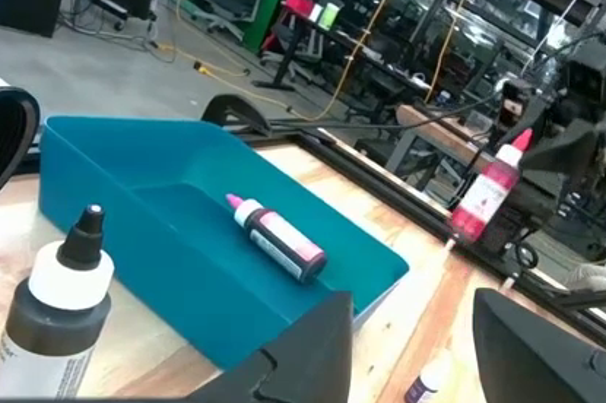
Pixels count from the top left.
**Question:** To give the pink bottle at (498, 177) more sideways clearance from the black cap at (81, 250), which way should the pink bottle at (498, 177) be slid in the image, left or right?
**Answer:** Right

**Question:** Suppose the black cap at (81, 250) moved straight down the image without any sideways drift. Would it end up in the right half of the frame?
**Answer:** No

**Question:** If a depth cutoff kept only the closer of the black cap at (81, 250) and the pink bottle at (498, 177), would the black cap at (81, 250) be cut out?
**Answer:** No

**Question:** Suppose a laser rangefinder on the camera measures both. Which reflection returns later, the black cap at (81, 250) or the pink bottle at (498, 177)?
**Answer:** The pink bottle

